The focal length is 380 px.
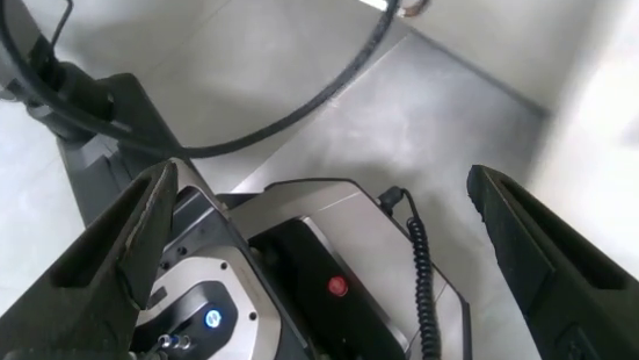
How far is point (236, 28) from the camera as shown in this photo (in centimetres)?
66.2

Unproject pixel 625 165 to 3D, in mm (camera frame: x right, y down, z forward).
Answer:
(426, -20, 551)

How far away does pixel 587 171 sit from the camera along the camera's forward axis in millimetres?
569

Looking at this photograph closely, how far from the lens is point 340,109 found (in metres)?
0.926

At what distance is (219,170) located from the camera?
877mm

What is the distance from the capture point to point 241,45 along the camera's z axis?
0.692m

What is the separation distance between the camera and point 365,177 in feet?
2.790

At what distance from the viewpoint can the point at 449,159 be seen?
78.7 centimetres

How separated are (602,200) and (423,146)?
32.7 centimetres

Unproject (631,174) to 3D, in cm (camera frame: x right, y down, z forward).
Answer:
(43.3, -0.7, 55.1)

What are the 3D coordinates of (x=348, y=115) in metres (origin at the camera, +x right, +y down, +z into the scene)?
(0.067, -0.153, 0.912)

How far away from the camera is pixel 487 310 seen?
664mm

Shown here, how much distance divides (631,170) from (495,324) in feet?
1.012

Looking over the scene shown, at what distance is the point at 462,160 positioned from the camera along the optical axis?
77.8 centimetres
